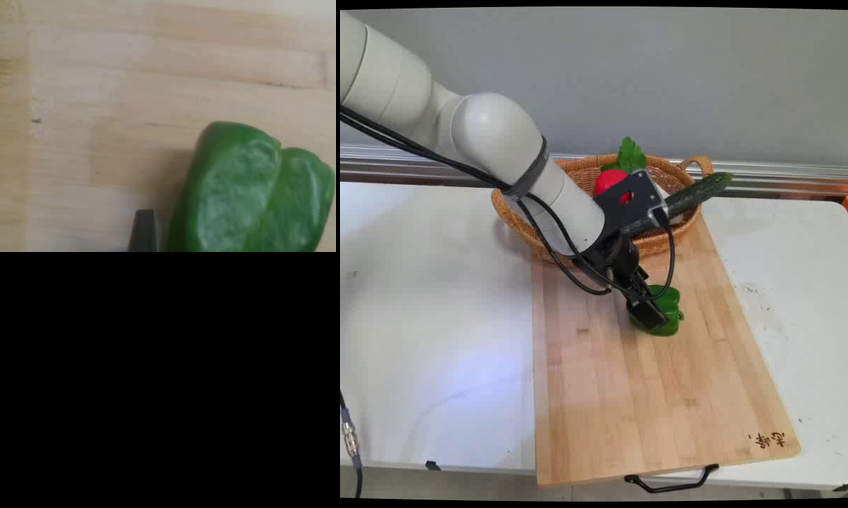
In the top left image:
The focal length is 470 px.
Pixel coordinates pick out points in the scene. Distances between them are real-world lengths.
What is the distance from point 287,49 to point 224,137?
103 mm

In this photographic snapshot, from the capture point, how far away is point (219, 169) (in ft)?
0.677

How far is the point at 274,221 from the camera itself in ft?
0.665

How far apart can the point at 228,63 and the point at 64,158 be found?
112 millimetres

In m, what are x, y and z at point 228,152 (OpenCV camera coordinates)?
(0.027, 0.012, 0.210)

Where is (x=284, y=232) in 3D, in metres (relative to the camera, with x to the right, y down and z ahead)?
(0.050, 0.046, 0.202)

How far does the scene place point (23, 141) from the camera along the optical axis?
265 millimetres

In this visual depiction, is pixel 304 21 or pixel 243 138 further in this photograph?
pixel 304 21

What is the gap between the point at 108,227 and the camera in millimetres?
251

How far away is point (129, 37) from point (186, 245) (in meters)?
0.145

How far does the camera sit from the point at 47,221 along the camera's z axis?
251 mm

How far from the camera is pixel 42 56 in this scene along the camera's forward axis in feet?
0.929

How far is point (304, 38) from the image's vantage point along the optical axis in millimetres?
295

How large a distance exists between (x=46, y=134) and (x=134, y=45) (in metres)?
0.075

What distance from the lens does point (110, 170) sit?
262 millimetres

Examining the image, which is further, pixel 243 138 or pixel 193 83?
pixel 193 83

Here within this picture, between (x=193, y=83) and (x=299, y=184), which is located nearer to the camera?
(x=299, y=184)

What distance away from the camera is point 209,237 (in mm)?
193

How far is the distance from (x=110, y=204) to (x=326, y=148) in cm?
12.7

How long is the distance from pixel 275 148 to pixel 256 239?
0.044 m

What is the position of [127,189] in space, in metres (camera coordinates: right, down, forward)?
(-0.022, 0.035, 0.259)
